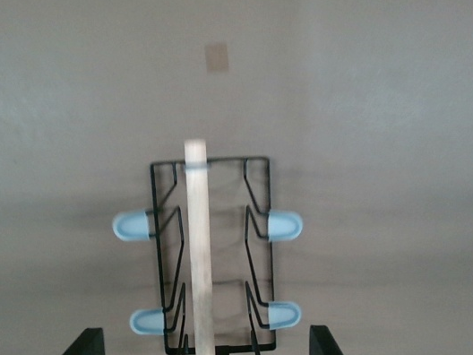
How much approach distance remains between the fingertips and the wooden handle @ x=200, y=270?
About 69 millimeters, forward only.
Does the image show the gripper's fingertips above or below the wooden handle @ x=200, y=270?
In the image, the gripper's fingertips are below the wooden handle @ x=200, y=270.
